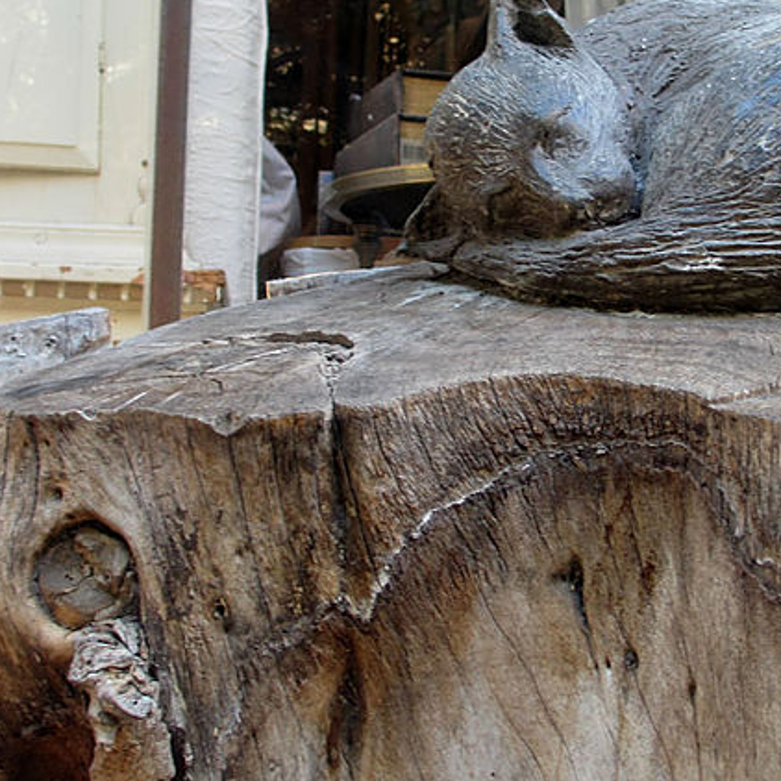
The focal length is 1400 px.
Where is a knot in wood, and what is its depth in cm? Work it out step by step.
Position in the image: (86, 576)
Endpoints: (63, 626), (108, 530)
Size in pixels = sqrt((108 - 63)^2 + (626 - 530)^2) = 106 px
Physical size ≈ 5.2 cm
Depth = focal length * physical size / size in pixels = 1400 * 5.2 / 106 = 68.7 cm
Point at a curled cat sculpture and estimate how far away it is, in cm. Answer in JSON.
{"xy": [722, 160], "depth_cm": 75.3}
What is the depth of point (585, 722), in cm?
68.0
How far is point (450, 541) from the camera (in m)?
0.680
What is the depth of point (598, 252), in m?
0.763
